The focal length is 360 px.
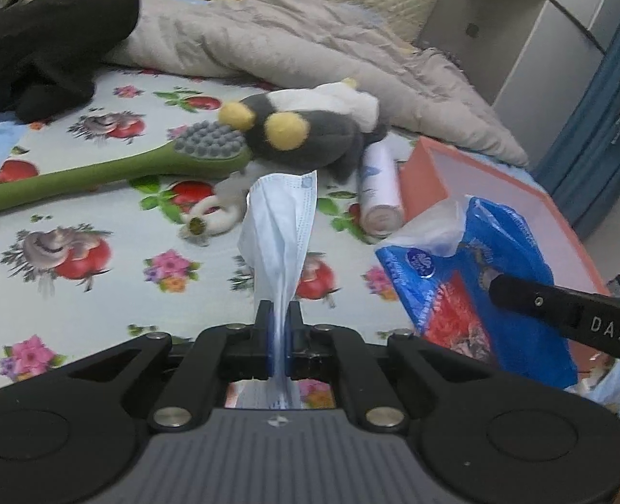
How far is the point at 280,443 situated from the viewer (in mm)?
56

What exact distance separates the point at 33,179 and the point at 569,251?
796mm

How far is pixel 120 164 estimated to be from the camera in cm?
39.2

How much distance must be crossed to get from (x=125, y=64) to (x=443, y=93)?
3.028 ft

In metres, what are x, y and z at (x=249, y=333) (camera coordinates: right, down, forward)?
(-0.018, 0.025, 0.108)

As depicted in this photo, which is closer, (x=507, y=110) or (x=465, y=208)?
(x=465, y=208)

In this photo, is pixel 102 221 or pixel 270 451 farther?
pixel 102 221

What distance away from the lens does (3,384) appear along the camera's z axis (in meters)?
0.195

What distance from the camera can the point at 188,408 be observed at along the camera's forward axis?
2.48 inches

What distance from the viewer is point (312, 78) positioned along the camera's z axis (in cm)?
71.0

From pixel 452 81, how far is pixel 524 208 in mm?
784

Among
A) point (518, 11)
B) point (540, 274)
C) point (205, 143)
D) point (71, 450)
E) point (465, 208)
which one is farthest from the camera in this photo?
point (518, 11)

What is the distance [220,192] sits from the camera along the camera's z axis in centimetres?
42.8

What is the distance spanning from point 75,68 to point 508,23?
2.246 meters

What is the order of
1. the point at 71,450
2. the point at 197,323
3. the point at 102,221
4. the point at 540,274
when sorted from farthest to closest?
the point at 102,221, the point at 197,323, the point at 540,274, the point at 71,450

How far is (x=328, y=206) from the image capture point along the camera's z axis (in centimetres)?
52.2

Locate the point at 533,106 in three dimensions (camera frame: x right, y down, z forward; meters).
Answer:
(1.453, -0.882, 1.841)

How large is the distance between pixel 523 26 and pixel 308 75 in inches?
68.42

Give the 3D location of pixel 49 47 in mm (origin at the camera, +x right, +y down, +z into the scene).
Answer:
(-408, -318, 389)

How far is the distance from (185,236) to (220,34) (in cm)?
49.8

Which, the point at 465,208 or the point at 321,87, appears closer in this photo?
the point at 465,208

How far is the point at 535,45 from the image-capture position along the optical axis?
150.7 centimetres

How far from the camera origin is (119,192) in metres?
0.396
